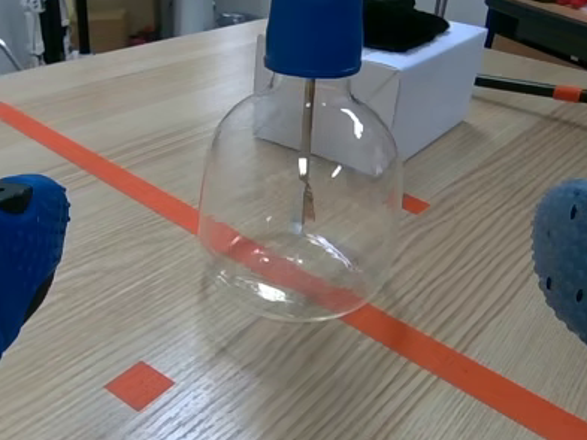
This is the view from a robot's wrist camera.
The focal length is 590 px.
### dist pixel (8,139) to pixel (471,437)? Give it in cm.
36.0 cm.

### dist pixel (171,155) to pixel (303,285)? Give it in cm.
20.1 cm.

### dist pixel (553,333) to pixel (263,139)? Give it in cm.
16.6 cm.

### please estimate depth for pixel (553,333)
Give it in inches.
11.3 in.

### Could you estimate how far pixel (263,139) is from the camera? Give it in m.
0.239 m.

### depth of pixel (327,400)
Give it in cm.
23.6 cm.

